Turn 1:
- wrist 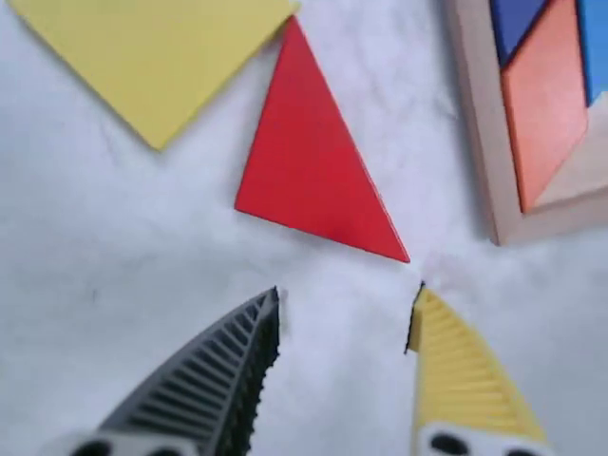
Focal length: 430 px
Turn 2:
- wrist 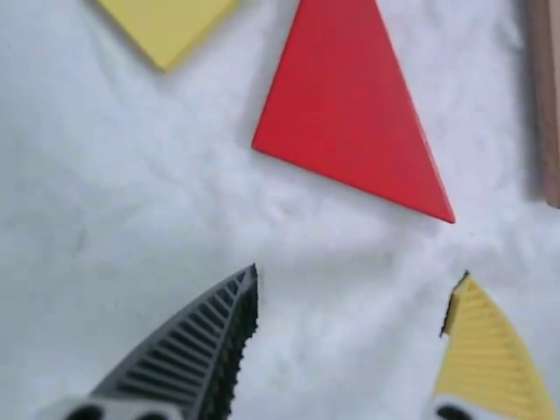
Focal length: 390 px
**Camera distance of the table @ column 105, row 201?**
0.136 meters

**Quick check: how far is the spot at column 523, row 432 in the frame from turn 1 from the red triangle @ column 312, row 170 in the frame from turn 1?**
0.101 meters

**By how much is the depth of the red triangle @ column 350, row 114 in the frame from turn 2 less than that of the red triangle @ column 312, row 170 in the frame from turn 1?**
0.035 meters

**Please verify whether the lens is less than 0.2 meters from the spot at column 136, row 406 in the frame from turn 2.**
Yes

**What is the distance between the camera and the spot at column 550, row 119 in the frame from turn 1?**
0.150 meters

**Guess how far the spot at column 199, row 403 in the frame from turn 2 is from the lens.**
0.079 meters

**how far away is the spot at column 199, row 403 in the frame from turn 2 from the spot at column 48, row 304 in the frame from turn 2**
0.097 meters

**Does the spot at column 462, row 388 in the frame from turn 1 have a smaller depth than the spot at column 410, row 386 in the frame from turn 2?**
Yes

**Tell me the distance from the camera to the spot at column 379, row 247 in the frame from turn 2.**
0.137 meters

